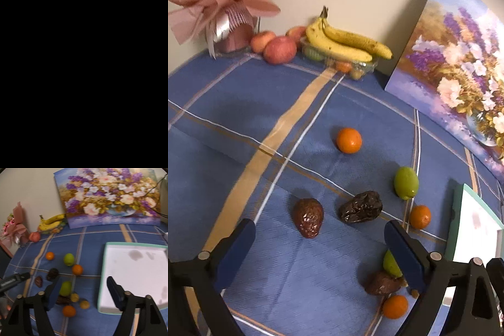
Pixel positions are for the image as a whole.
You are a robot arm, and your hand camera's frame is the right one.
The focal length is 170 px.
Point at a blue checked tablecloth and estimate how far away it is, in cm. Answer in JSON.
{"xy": [192, 149], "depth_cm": 20.0}
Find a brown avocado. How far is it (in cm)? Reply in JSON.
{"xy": [308, 217], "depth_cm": 17.3}
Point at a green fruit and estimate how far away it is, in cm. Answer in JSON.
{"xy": [406, 182], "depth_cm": 21.3}
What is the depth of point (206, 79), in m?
0.270
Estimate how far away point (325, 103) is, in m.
0.284
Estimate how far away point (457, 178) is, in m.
0.278
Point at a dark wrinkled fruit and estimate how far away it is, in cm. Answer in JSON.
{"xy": [361, 207], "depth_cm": 19.2}
